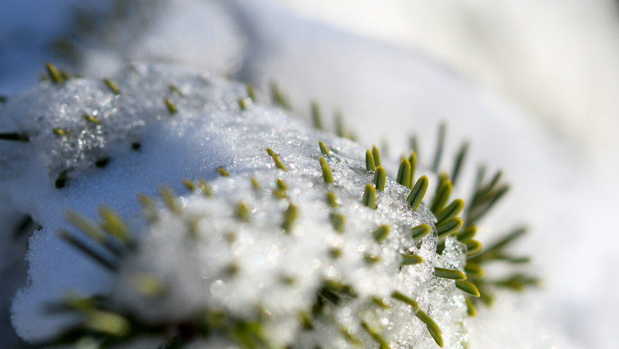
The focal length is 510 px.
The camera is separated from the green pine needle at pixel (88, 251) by 10.5 cm.
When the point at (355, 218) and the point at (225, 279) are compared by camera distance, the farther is the point at (355, 218).
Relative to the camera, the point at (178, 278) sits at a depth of 10.5 cm.
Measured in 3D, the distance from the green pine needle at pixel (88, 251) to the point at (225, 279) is 2.9 cm.
